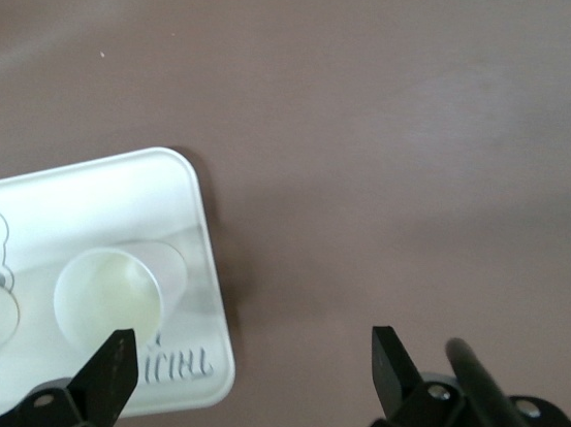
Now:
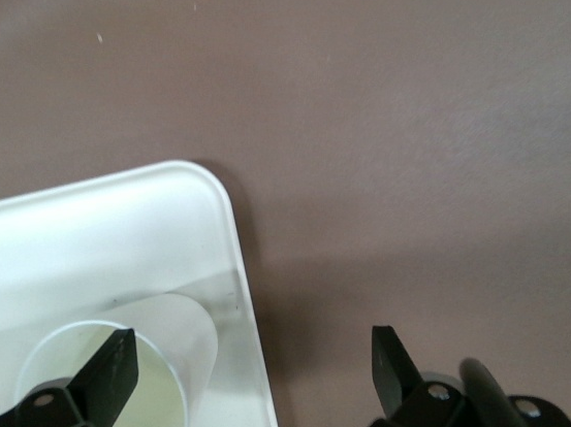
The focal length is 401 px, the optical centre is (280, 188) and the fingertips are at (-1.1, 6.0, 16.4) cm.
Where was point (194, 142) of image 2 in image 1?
[171, 134]
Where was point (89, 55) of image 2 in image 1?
[93, 67]
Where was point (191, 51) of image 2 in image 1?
[169, 66]
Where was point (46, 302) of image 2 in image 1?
[64, 247]
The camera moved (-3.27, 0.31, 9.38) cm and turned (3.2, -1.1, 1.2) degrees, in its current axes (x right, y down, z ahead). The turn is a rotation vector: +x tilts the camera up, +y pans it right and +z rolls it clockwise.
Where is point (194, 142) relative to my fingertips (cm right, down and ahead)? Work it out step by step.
Same point in image 1: (171, 134)
Lens distortion: small
With the camera's turn undone = (171, 134) rotated by (-3.2, 1.1, -1.2) degrees = (179, 159)
Shift in y = 159 - 142 = 17 px
Pixels from centre = 159 - 188 = -29 px
Depth = (focal length · move down - pixels from centre · move ahead) / shift = (401 · 0.31 - (-29) · 9.38) / 17 = (124.31 - (-272.02)) / 17 = 396.33 / 17 = 23.3 cm
Right of the camera = (x - centre x) · depth / focal length = (194 - 280) · 23.3 / 401 = -5.0 cm
Down from the camera = (y - centre y) · depth / focal length = (142 - 188) · 23.3 / 401 = -2.7 cm
Offset = (right, down, depth) - fingertips = (-5.0, -2.7, 23.3) - (-1.1, 6.0, 16.4) = (-3.9, -8.7, 6.9) cm
Would closing now pinch that exact spot? no
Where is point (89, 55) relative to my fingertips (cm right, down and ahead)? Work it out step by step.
Same point in image 1: (93, 67)
Lens distortion: small
With the camera's turn undone = (93, 67) rotated by (-3.2, 1.1, -1.2) degrees = (103, 96)
Shift in y = 96 - 55 = 41 px
Pixels from centre = 96 - 188 = -92 px
Depth = (focal length · move down - pixels from centre · move ahead) / shift = (401 · 0.31 - (-92) · 9.38) / 41 = (124.31 - (-862.96)) / 41 = 987.27 / 41 = 24.1 cm
Right of the camera ≈ -11.6 cm
Down from the camera ≈ -8.1 cm
Offset = (right, down, depth) - fingertips = (-11.6, -8.1, 24.1) - (-1.1, 6.0, 16.4) = (-10.5, -14.1, 7.7) cm
Would closing now pinch that exact spot? no
